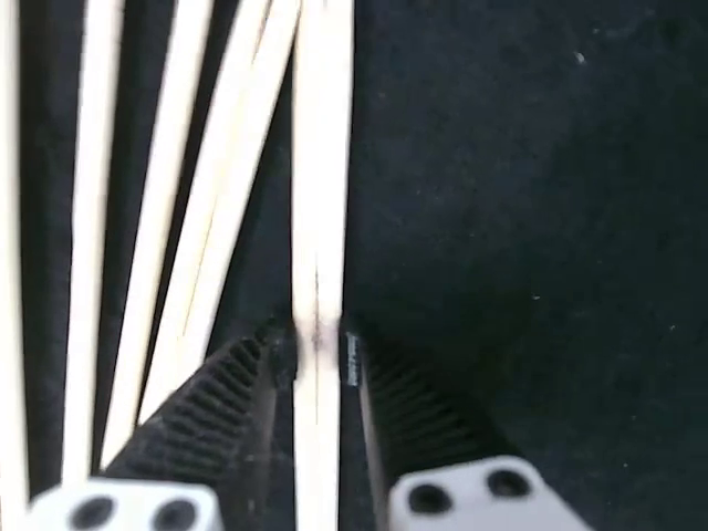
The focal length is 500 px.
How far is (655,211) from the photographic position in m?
0.116

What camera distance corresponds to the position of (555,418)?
136 mm

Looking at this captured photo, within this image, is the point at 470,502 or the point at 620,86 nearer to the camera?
the point at 470,502

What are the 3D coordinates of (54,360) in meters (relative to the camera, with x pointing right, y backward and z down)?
(-0.075, -0.130, 0.026)

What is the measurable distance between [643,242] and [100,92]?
0.126 m

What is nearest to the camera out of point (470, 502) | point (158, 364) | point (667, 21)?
point (470, 502)

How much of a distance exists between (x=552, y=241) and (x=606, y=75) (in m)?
0.037

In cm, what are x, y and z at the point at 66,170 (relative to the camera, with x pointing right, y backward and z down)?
(-6.3, -11.3, -1.9)

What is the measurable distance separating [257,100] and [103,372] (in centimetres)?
8.1

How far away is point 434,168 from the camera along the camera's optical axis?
0.371 ft

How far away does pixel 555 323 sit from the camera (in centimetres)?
12.6

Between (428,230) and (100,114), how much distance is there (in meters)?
0.076

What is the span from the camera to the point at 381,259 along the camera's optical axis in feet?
0.395

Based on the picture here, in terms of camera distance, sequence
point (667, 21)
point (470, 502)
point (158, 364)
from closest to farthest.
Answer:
point (470, 502)
point (667, 21)
point (158, 364)

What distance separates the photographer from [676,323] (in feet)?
0.414

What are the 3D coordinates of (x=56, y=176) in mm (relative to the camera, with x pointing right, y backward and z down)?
(-65, -113, -18)

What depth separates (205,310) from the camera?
0.123 metres

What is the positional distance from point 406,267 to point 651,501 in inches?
4.10

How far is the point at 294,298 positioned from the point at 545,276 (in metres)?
0.061

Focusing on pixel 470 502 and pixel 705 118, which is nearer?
pixel 470 502

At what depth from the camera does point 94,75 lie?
0.340ft

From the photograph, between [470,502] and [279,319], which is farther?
[279,319]

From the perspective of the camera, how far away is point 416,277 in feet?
0.400
